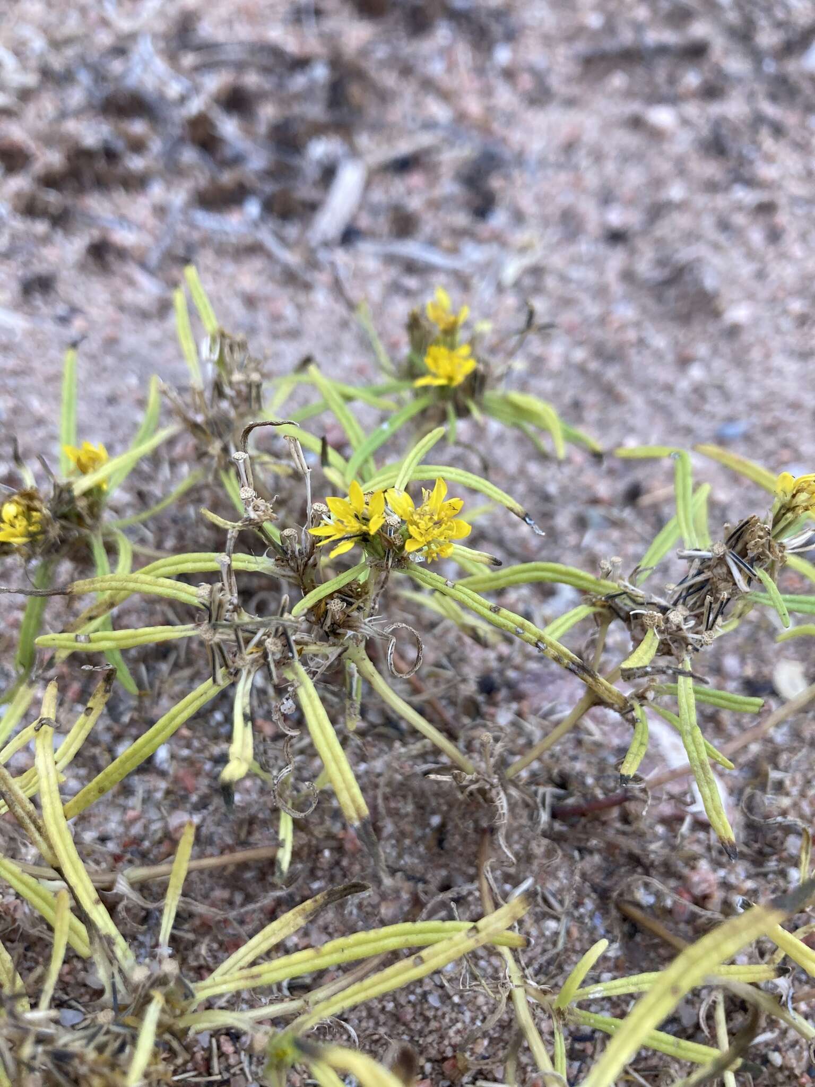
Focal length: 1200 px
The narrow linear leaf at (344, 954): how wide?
0.002 m
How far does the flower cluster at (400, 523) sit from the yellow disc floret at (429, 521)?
0.003 m
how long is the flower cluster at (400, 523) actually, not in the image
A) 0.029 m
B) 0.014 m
B
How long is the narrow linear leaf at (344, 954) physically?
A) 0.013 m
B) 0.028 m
B
